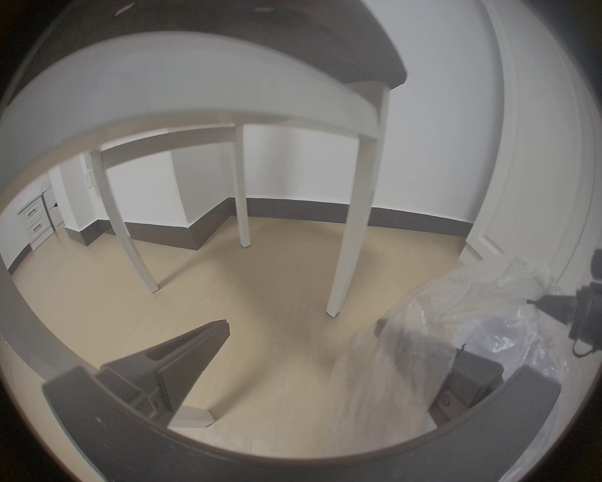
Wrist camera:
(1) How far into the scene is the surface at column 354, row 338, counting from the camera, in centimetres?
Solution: 30.0cm
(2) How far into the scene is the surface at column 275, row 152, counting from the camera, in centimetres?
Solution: 59.3cm
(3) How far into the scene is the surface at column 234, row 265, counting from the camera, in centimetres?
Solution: 47.3cm
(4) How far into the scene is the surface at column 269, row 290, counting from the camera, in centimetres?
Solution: 40.6cm
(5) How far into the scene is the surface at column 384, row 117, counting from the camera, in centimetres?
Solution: 14.3cm
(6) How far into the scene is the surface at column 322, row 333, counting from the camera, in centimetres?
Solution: 31.3cm
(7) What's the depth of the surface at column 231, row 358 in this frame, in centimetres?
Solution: 25.5cm
